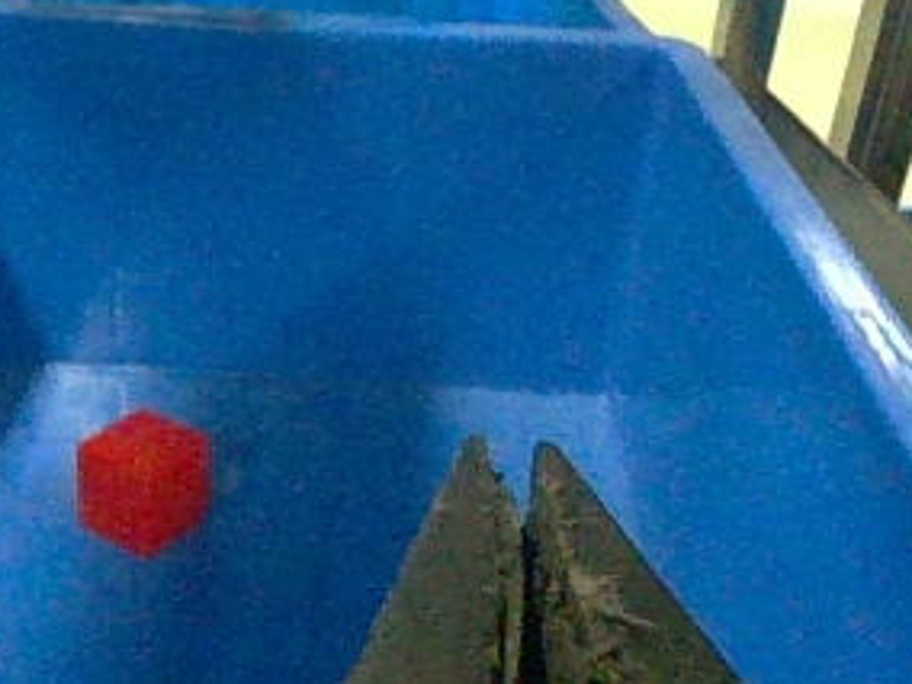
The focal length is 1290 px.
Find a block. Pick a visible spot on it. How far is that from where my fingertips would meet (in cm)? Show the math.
Where the fingertips would meet: at (514, 479), depth ≈ 10.1 cm
Block: at (139, 480), depth ≈ 46.5 cm
Ahead = object depth - fingertip depth = 46.5 - 10.1 = 36.4 cm
Right of the fingertips ≈ -10.3 cm
Down from the fingertips ≈ 8.3 cm
Straight-line distance = √(ahead² + right² + down²) = √(36.4² + (-10.3)² + 8.3²) = 38.7 cm
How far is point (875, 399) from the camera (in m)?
0.28
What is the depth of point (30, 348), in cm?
59.2
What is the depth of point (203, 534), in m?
0.49
